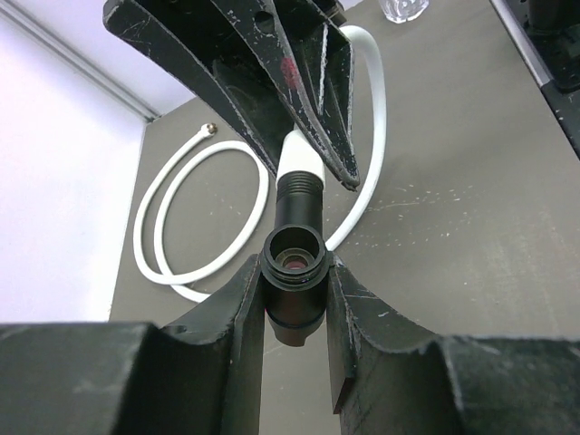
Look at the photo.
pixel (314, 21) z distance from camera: 6.4 in.
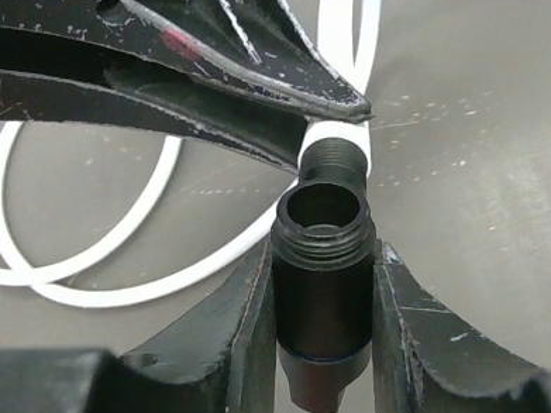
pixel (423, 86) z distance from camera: 17.2 in.
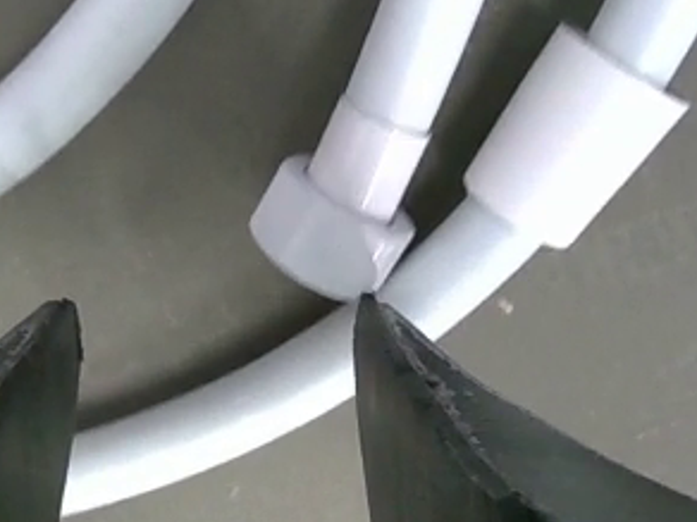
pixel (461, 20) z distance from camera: 5.4 in.
